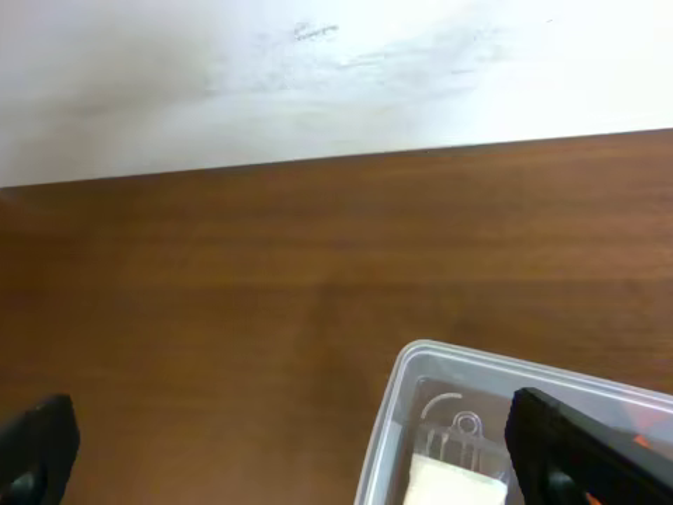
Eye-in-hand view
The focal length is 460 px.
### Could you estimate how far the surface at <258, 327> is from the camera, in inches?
18.0 inches

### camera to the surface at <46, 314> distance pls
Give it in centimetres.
52.0 centimetres

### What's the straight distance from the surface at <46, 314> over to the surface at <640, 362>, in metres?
0.608 metres

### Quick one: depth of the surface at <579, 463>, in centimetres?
7.6 centimetres

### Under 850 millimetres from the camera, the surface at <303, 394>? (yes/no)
yes

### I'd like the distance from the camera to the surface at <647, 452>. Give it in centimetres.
7.0 centimetres

